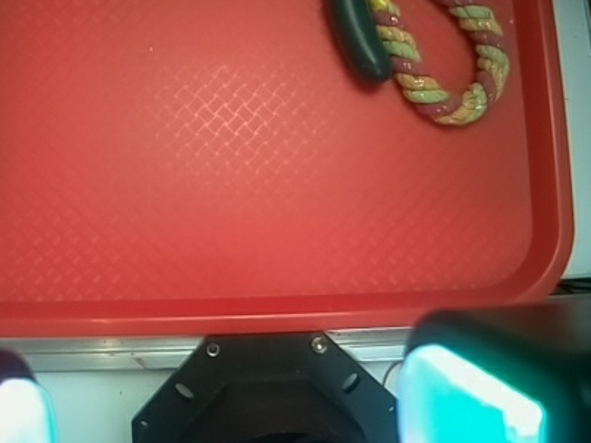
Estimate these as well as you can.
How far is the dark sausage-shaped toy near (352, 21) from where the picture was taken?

Along the camera's viewing axis, the dark sausage-shaped toy near (352, 21) is 11.1 inches out.

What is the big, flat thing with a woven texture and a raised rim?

A red tray

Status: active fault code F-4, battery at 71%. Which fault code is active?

The active fault code is F-4.

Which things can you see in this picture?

There is a red tray, a dark green rounded object, a twisted multicoloured loop, and black gripper parts with glowing cyan areas.

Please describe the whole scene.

The view looks down on a red tray that is mostly empty. A dark, smooth, rounded object and a twisted, colourful loop lie near its top right. Along the bottom are a black mount with screws and two bright cyan glowing parts.

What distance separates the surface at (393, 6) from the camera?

The surface at (393, 6) sits 11.5 inches from the camera.

